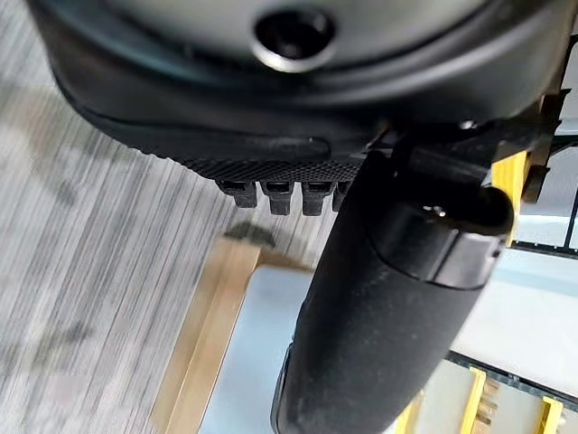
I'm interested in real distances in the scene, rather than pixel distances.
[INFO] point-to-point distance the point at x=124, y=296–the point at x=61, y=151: 12.6 inches
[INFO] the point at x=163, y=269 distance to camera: 26.4 inches
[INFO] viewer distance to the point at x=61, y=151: 19.4 inches
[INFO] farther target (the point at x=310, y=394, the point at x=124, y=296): The point at x=124, y=296
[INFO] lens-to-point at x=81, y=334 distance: 22.4 inches
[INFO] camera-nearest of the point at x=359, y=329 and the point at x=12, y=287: The point at x=359, y=329
